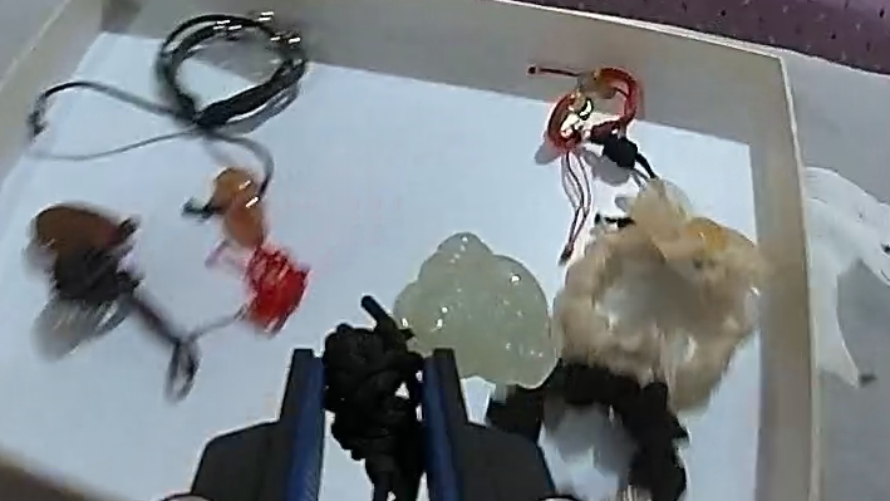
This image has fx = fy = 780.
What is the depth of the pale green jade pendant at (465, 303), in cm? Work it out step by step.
Actual size ≈ 2.9 cm
Endpoints: (416, 273), (553, 357)
Apparent size = √((553 − 416)² + (357 − 273)²) = 161 px
Depth = focal length × actual size ÷ apparent size = 780 × 2.9 ÷ 161 = 14.0 cm
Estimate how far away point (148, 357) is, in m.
0.262
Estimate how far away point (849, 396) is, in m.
0.238
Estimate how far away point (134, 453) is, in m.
0.240
